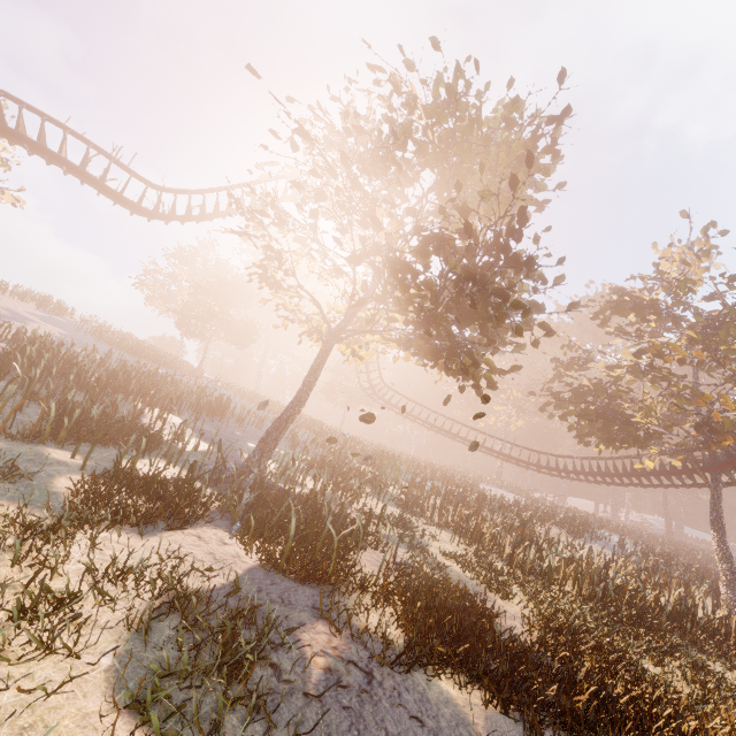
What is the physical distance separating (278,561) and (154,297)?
5093cm

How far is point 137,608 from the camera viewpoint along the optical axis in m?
4.55

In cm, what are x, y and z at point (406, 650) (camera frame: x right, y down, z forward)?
(53, 390, 509)

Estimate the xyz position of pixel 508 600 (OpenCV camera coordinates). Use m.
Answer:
(3.65, 6.03, 9.53)

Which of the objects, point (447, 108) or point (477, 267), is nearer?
point (477, 267)

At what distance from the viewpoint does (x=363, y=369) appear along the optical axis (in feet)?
157

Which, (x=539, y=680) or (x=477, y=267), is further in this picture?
(x=477, y=267)

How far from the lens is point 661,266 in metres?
24.2

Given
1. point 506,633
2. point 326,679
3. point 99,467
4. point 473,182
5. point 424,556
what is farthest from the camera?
point 473,182

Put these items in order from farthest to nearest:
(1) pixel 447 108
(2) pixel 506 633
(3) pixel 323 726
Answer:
1. (1) pixel 447 108
2. (2) pixel 506 633
3. (3) pixel 323 726

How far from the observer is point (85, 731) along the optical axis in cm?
296

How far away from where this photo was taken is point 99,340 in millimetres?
30734

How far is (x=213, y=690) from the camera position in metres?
3.75

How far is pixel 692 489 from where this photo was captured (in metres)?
78.5

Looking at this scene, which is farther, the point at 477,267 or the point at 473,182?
the point at 473,182

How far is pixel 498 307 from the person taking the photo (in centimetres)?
953

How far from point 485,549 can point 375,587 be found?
26.8ft

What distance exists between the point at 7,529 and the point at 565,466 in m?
36.9

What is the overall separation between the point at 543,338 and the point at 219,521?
5424cm

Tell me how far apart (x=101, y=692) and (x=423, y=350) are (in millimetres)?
11765

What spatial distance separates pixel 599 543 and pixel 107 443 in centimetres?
3237

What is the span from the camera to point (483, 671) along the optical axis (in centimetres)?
580

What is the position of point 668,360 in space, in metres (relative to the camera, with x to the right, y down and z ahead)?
(14.08, -0.35, 17.23)
